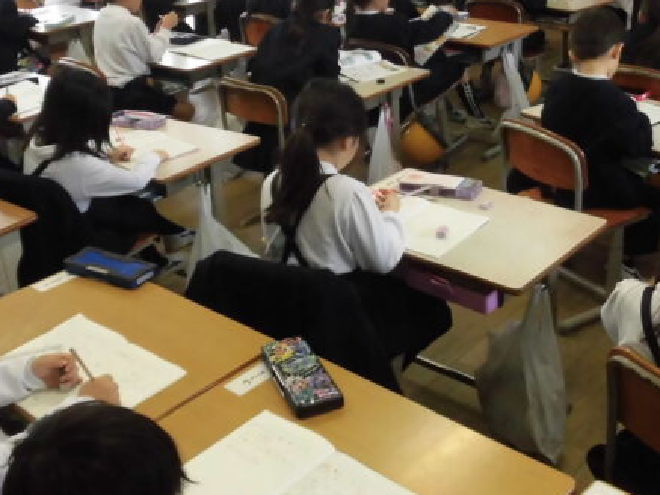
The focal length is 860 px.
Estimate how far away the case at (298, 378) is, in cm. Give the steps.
Edge pixels: (280, 340), (324, 413)
Physical size ≈ 16.5 cm
Size in pixels = √((324 - 280)² + (413 - 340)²) = 85 px
Depth = focal length · physical size / size in pixels = 860 · 16.5 / 85 = 166.9 cm
